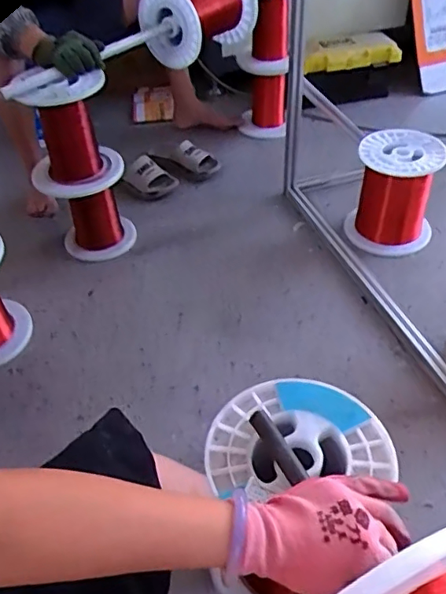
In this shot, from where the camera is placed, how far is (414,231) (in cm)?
135.3

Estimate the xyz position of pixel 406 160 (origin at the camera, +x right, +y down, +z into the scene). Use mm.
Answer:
(413, -308, 1250)

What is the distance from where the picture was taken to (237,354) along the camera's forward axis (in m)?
1.14

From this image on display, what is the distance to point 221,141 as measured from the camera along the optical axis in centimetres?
180.2

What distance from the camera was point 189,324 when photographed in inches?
49.03

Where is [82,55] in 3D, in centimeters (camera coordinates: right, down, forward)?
(-30.6, -52.5, 117.0)

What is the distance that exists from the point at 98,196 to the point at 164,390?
0.46 metres

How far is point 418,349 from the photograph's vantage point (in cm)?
115.1

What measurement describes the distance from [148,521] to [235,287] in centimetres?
94.8

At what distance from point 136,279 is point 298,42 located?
71.8 cm

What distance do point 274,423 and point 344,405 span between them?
7.1 centimetres

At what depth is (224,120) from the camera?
89.27 inches

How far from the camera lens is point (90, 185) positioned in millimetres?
1230

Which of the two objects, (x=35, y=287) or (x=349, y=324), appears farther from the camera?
(x=35, y=287)

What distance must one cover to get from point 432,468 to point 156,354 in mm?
578

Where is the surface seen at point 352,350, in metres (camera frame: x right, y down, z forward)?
(0.266, 0.111, 1.148)

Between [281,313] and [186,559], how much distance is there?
0.84 meters

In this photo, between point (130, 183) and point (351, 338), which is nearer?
point (351, 338)

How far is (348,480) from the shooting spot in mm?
455

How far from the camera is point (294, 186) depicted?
1508 millimetres

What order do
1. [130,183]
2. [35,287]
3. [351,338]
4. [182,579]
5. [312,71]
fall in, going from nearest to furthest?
[182,579], [351,338], [35,287], [130,183], [312,71]

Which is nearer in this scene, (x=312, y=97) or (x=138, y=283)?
(x=138, y=283)

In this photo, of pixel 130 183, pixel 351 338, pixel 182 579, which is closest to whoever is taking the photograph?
pixel 182 579
